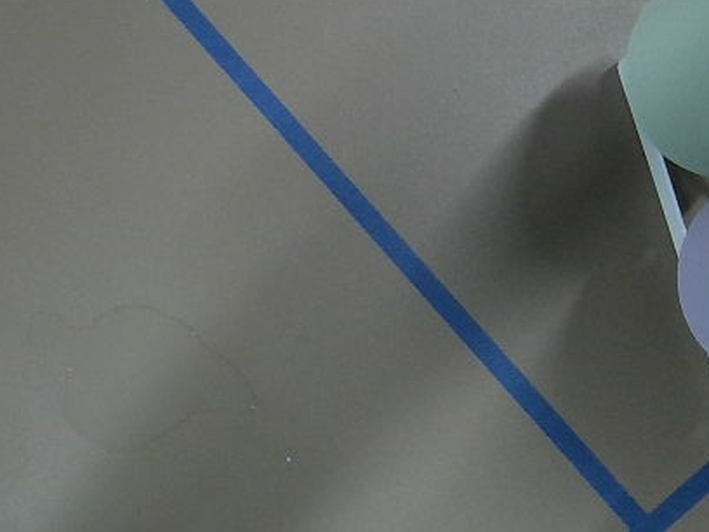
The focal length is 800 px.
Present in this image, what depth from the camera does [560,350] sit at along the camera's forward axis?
1.164 ft

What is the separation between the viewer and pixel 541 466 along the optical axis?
352 millimetres

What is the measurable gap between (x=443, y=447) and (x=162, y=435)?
0.411ft

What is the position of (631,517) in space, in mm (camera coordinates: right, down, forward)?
(120, 109, 350)

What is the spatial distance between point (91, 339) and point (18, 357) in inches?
1.35

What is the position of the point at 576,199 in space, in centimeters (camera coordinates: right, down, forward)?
(9.8, -3.0, 35.9)

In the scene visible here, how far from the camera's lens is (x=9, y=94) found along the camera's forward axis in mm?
368

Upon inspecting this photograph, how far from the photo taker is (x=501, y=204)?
0.36 meters

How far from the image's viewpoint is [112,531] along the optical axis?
0.35m

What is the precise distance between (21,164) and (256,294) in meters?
0.12

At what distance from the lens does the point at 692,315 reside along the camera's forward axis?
291mm

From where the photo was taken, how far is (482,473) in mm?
353

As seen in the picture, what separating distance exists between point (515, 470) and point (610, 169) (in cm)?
14.0

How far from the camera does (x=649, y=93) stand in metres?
0.29

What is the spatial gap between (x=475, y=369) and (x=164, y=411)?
0.459 feet

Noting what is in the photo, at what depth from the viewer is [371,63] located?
364 mm

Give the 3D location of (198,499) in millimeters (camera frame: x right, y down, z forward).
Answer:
(-69, 104, 355)

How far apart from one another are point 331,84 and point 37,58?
5.38 inches
